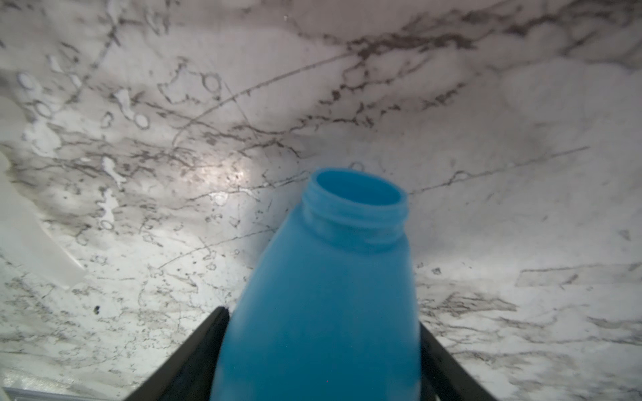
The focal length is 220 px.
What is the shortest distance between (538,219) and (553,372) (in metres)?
0.142

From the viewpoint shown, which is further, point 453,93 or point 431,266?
point 431,266

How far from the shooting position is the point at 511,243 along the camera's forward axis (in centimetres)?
9.5

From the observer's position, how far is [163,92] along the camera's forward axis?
7.0 centimetres

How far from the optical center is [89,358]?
168 millimetres

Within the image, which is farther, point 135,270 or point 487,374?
point 487,374

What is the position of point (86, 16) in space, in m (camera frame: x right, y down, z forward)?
(-0.061, -0.045, 0.060)

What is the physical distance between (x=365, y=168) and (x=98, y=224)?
4.61 inches

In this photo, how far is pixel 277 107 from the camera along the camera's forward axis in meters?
0.070

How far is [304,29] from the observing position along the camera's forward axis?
0.197 feet

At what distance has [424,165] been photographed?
0.079 metres

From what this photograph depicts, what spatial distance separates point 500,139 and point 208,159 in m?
0.099

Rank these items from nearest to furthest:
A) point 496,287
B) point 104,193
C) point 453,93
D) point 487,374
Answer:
point 453,93 < point 104,193 < point 496,287 < point 487,374

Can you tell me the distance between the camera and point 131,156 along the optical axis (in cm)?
8.1

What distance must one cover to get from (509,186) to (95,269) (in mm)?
189

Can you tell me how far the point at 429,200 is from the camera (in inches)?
3.38

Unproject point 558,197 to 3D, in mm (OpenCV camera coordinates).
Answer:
(91, 1, 83)
